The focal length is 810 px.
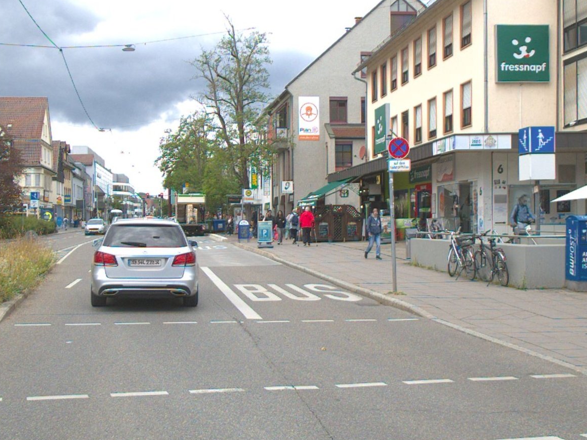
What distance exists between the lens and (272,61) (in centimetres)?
5723

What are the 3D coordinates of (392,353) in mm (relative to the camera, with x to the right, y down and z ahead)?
(1103, 1433, 9273)

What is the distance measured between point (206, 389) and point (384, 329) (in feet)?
14.9

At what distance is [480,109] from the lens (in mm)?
31230

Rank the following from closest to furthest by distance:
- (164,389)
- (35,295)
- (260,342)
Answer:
(164,389) < (260,342) < (35,295)

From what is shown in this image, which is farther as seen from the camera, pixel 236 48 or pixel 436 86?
pixel 236 48

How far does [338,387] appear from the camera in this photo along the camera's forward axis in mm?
7382

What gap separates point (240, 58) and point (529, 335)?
50.4 m

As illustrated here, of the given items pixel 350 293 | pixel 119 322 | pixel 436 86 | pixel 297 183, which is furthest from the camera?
pixel 297 183

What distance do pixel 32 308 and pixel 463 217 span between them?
2445 centimetres

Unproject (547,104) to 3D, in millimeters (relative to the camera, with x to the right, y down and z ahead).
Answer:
(9309, -4061, 30645)

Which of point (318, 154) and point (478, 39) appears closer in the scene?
point (478, 39)

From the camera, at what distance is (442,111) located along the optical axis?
117 feet

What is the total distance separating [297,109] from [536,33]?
98.6 feet

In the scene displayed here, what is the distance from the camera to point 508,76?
30213 mm

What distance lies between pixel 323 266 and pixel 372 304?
8.66m

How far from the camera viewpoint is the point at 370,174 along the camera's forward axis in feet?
153

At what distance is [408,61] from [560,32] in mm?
10528

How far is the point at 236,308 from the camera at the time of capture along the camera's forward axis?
45.0 ft

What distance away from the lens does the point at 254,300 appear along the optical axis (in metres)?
15.2

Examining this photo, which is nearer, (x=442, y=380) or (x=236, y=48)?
(x=442, y=380)

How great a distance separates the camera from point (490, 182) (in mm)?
30112

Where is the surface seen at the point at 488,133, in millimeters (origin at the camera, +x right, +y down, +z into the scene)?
(6417, -2724, 27446)
